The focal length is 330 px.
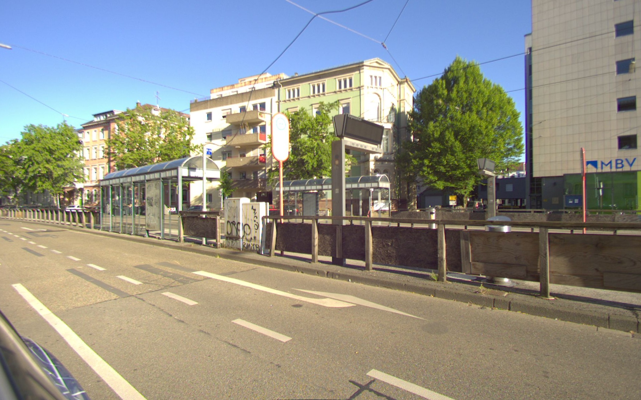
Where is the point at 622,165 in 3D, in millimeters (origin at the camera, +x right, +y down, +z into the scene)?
(27067, -2864, 29350)

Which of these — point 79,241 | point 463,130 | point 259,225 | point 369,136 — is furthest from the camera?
point 463,130

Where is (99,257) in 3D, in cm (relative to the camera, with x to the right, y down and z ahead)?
(-608, 159, 937)

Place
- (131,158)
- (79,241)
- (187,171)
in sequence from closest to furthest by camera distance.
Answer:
(187,171), (79,241), (131,158)

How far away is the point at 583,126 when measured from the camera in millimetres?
31207

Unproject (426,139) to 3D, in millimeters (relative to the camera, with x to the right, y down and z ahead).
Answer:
(10192, -5315, 30526)

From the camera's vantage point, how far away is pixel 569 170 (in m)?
31.8

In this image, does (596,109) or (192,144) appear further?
(192,144)

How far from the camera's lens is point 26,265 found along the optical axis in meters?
8.29

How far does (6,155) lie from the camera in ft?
198

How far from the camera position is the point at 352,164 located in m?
36.1

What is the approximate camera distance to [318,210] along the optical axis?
2266cm

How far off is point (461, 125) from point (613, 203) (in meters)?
13.1

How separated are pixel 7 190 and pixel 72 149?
96.8 feet

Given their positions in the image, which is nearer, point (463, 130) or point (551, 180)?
point (463, 130)

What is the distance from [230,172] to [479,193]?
5065 centimetres

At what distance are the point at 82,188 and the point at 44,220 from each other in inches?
1653

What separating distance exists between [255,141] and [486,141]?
989 inches

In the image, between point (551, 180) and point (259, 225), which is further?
point (551, 180)

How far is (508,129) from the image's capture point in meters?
30.9

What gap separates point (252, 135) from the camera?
40.7 metres

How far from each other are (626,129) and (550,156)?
5751 millimetres

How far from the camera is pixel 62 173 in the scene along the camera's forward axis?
53.1m
